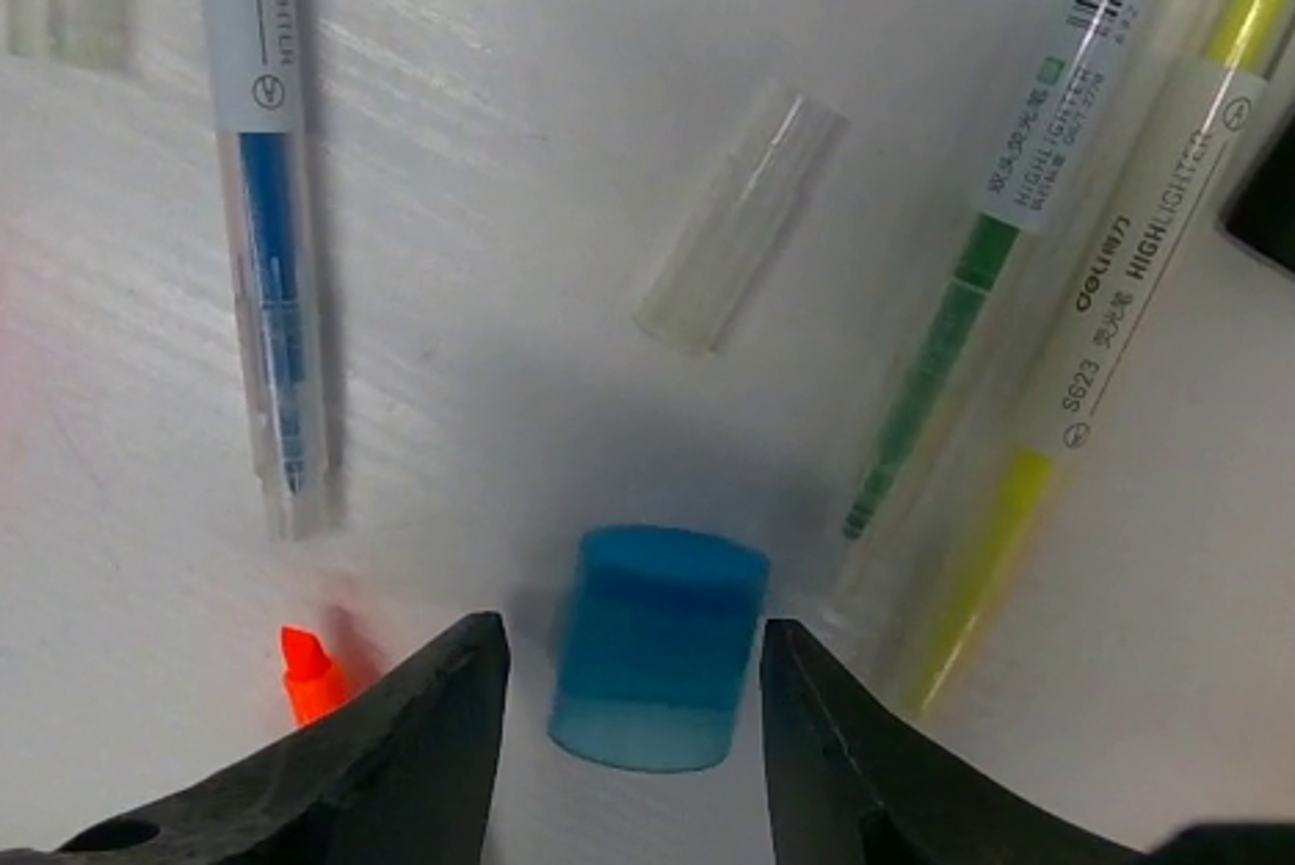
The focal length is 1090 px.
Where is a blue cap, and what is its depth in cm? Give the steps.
Pixel: (666, 603)
Endpoints: (632, 770), (680, 532)
Span in pixels = sqrt((680 - 632)^2 + (770 - 532)^2) = 243 px
True span: about 3.3 cm
Depth = focal length * true span / span in pixels = 1090 * 3.3 / 243 = 14.8 cm
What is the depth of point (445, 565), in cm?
15.2
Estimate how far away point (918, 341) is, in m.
0.139
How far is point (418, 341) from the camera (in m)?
0.139
